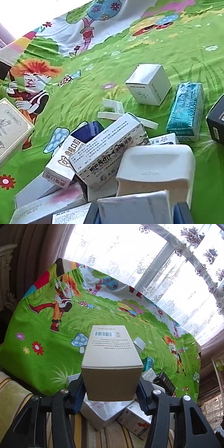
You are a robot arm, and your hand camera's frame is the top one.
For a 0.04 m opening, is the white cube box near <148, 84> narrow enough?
no

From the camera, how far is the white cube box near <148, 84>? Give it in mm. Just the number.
290

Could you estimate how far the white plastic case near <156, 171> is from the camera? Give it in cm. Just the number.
18.4

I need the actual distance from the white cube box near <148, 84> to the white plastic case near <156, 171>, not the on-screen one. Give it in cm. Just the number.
14.3

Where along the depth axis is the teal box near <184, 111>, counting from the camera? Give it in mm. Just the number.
258

